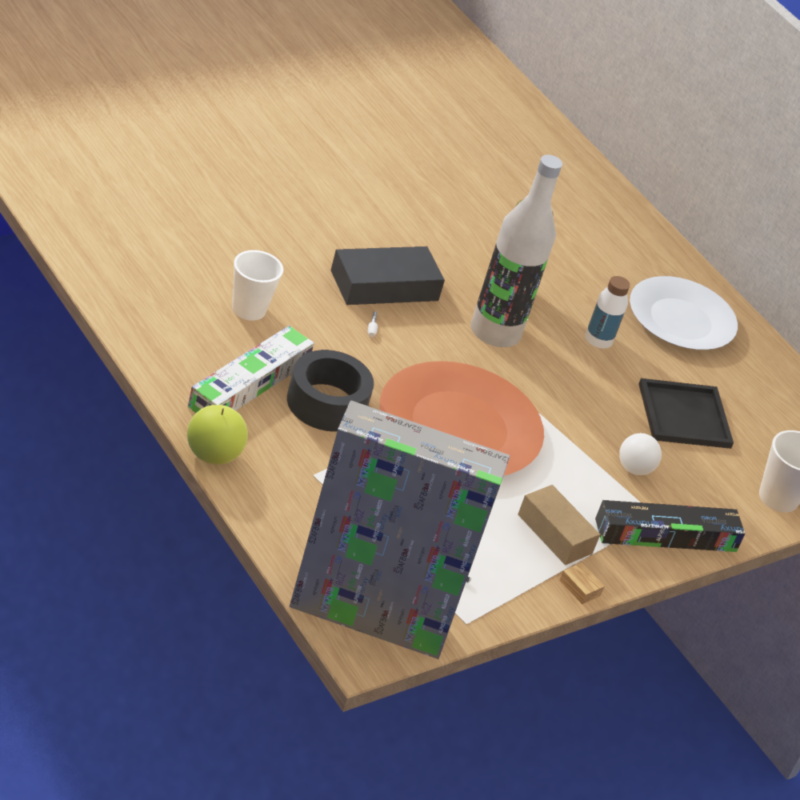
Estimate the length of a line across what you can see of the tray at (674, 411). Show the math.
True size ≈ 12.1 cm
Edges: (644, 409), (726, 417)
Size in pixels = √((726 − 644)² + (417 − 409)²) = 82 px
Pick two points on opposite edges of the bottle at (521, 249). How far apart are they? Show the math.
True size ≈ 7.3 cm
Edges: (497, 242), (547, 258)
Size in pixels = √((547 − 497)² + (258 − 242)²) = 52 px
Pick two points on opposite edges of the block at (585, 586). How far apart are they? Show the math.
True size ≈ 5.1 cm
Edges: (568, 568), (595, 597)
Size in pixels = √((595 − 568)² + (597 − 568)²) = 40 px
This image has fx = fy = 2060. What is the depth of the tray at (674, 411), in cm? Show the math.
Depth = focal length × true size ÷ size in pixels = 2060 × 12.1 ÷ 82 = 304.0 cm
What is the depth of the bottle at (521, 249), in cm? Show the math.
Depth = focal length × true size ÷ size in pixels = 2060 × 7.3 ÷ 52 = 289.2 cm
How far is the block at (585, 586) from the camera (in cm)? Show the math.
Depth = focal length × true size ÷ size in pixels = 2060 × 5.1 ÷ 40 = 262.6 cm
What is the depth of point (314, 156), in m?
3.19
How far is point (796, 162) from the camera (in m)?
3.01
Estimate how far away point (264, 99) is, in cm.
327.7
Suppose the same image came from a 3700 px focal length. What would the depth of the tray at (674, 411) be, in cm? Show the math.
Depth = focal length × true size ÷ size in pixels = 3700 × 12.1 ÷ 82 = 546.0 cm
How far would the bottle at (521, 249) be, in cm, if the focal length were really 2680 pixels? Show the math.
Depth = focal length × true size ÷ size in pixels = 2680 × 7.3 ÷ 52 = 376.2 cm
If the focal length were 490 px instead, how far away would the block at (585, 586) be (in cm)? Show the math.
Depth = focal length × true size ÷ size in pixels = 490 × 5.1 ÷ 40 = 62.5 cm
